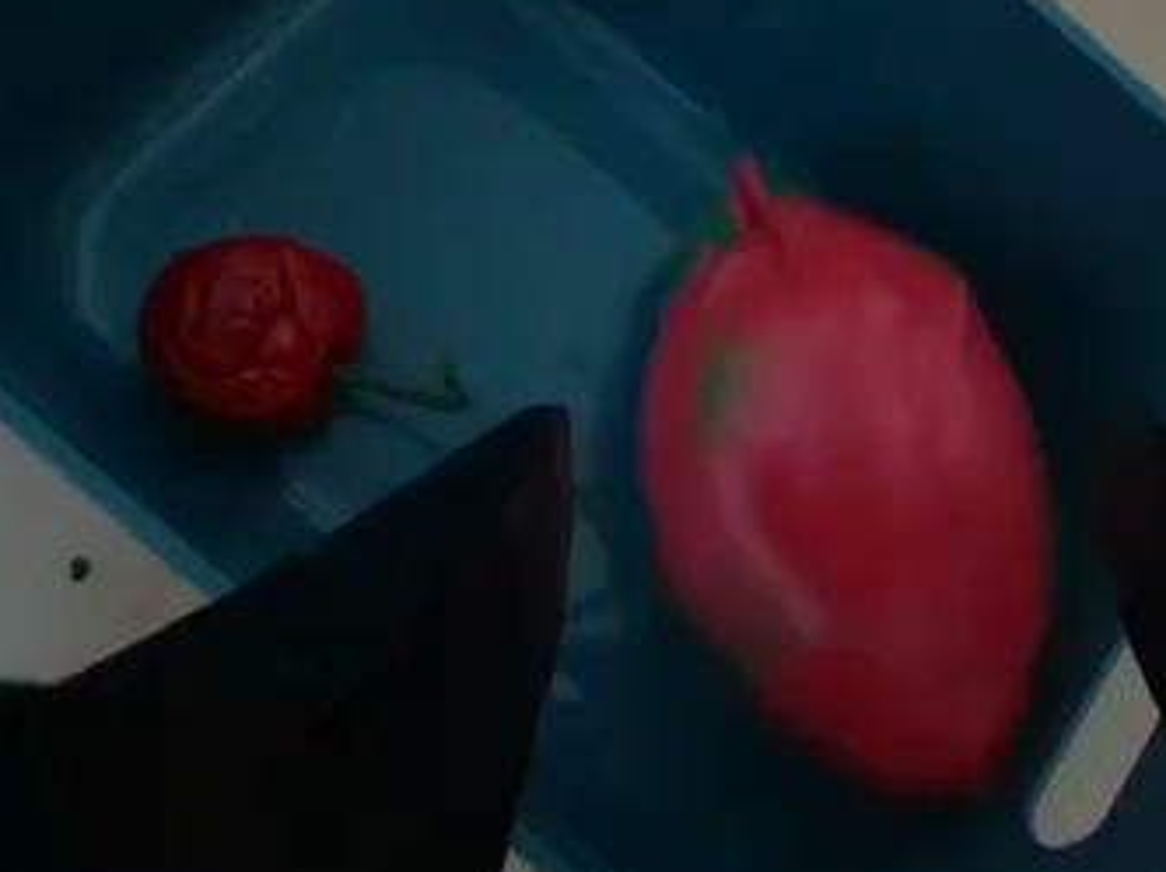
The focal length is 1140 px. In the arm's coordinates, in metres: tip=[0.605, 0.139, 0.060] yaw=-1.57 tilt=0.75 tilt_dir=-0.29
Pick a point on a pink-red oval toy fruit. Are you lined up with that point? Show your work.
Pink-red oval toy fruit: pixel (852, 488)
Spot straight below the gripper: (778, 507)
Error right in the picture ≈ 0.008 m
Error up in the picture ≈ 0.002 m
Picture right, in the arm's axes = (cos(yaw), sin(yaw)) = (cos(-1.57), sin(-1.57)) = (0.001, -1.000)
Picture up, in the arm's axes = (-sin(yaw), cos(yaw)) = (1.000, 0.001)
Move = error right * picture right + error up * picture up = 0.008 * (0.001, -1.000) + 0.002 * (1.000, 0.001) = (0.002, -0.008) m
Goal = tip + move = (0.605, 0.139) + (0.002, -0.008) = (0.607, 0.131) m
Length of the move = sqrt(0.002^2 + (-0.008)^2) = 0.008 m
Lined up (within 0.02 m)? 0.008 < 0.02, so yes
